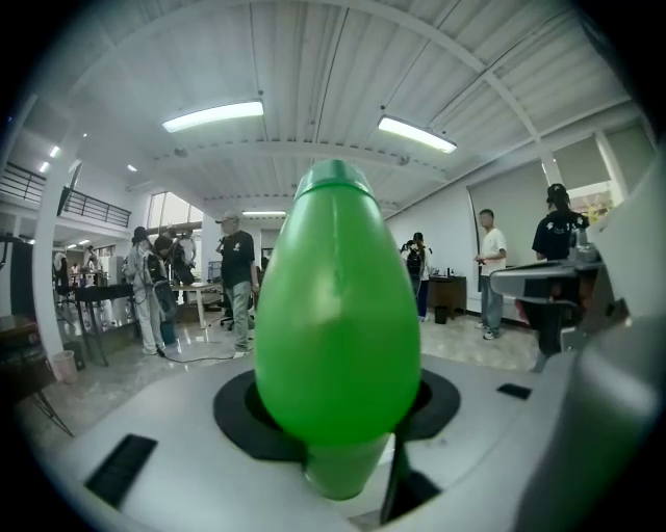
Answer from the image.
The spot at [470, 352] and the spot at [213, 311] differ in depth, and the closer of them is the spot at [470, 352].
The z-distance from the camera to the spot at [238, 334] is 1.6 m.
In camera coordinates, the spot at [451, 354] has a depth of 1.5 m.
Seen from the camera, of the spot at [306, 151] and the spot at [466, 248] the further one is the spot at [466, 248].
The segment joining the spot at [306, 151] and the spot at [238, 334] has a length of 2.7 m.
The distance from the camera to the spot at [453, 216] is 3.0 m.
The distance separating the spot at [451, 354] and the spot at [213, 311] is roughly 4.8 m.
